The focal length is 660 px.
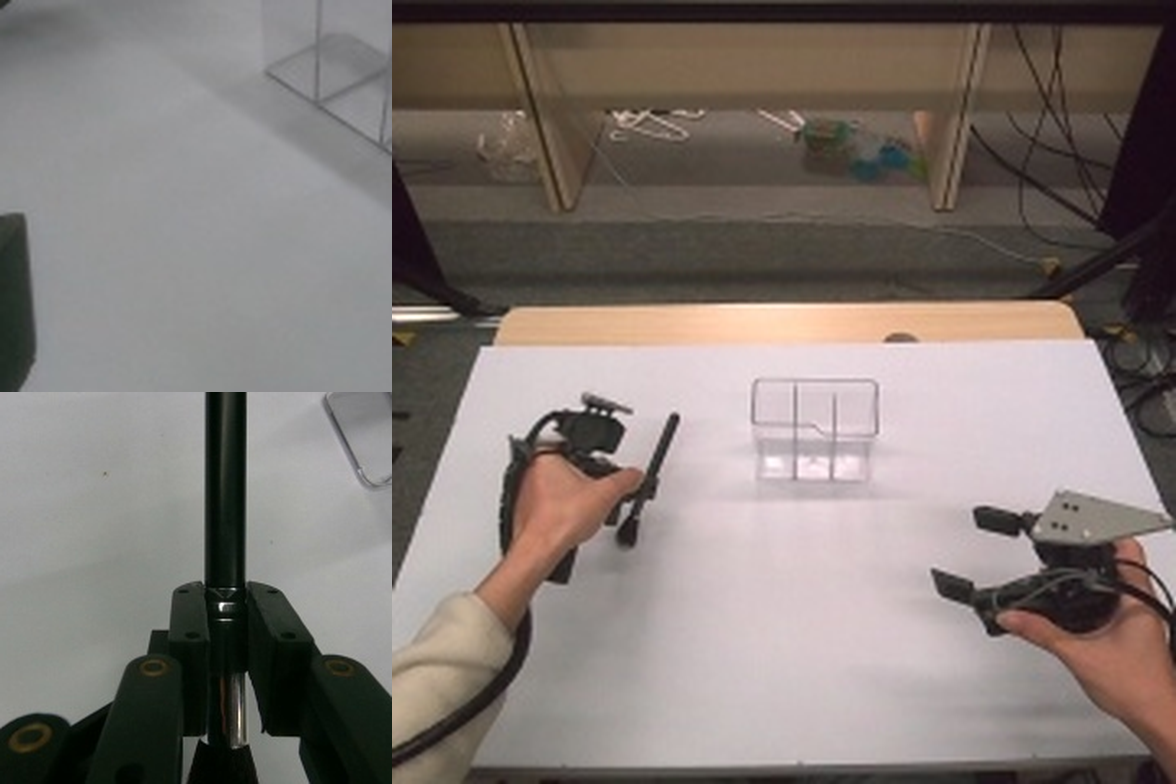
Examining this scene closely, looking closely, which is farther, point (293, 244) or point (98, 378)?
point (293, 244)

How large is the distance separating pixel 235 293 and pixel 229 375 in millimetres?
34

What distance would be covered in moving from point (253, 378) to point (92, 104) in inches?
6.77

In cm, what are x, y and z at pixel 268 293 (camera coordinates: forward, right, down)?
(23.3, 2.6, 3.4)

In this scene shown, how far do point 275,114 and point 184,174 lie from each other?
58 mm

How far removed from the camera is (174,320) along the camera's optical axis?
228 millimetres

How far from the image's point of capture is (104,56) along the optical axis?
0.36 metres

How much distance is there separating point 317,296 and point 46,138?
15.2 cm

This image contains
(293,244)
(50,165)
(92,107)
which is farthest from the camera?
(92,107)

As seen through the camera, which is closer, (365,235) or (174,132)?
(365,235)

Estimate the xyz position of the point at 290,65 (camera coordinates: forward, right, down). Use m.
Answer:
(0.314, 0.045, -0.062)

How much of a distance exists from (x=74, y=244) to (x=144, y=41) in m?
0.15

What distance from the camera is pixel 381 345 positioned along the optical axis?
0.21m

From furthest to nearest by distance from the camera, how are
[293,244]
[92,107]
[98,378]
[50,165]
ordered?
[92,107] → [50,165] → [293,244] → [98,378]

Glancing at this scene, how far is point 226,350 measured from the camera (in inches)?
8.55

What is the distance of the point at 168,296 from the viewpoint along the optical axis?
9.31 inches

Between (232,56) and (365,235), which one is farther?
(232,56)

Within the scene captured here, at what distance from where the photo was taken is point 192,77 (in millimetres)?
339

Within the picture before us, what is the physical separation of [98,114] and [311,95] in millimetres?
102

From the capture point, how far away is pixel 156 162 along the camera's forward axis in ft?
0.96

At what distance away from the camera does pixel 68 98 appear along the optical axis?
334 mm

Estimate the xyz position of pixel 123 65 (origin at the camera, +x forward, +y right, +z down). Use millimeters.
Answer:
(353, -38, -69)

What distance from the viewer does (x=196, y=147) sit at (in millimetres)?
297
